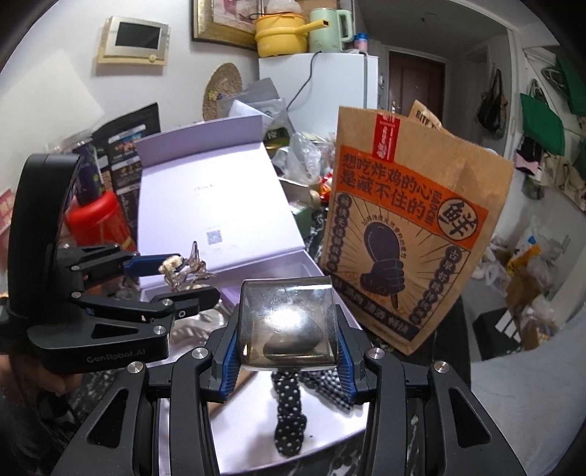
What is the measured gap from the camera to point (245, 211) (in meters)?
0.303

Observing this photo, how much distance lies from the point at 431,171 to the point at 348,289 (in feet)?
0.534

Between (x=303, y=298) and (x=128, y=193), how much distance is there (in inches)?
15.78

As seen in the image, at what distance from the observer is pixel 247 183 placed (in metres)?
0.323

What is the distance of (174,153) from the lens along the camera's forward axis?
12.72 inches

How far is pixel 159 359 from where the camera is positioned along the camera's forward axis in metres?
0.096

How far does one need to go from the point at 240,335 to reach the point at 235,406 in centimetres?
15.9

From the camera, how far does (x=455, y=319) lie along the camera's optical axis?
9.86 inches

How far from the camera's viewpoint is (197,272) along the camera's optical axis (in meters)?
0.167

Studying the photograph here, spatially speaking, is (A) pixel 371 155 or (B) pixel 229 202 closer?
(A) pixel 371 155

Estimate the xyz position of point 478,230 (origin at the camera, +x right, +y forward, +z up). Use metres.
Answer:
(0.138, 0.121, 0.014)

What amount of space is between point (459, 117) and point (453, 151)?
314.9 cm

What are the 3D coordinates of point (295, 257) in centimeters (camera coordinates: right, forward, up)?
(0.8, 29.5, -1.0)

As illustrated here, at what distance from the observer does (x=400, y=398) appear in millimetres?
50

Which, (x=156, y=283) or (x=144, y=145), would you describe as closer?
(x=156, y=283)

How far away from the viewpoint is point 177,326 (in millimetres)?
222

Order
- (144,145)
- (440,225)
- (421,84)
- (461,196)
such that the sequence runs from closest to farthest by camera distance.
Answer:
(461,196) → (440,225) → (144,145) → (421,84)
